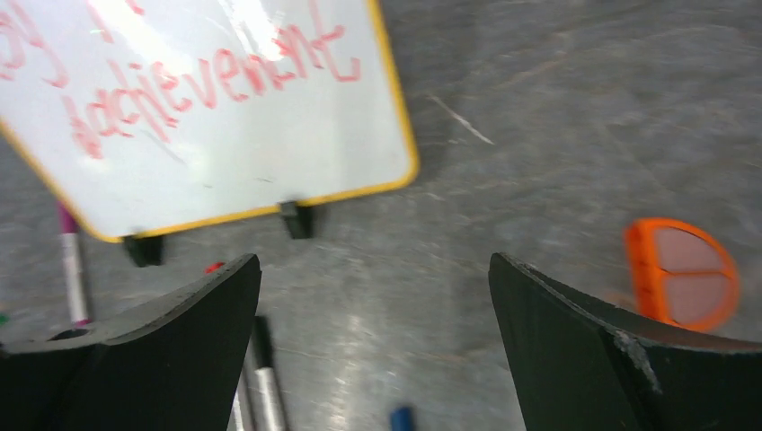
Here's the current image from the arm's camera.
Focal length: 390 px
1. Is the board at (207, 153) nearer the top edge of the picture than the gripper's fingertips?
Yes.
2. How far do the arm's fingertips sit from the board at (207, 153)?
Around 0.193 m, I'd say.
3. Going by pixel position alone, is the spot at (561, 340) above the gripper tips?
No.
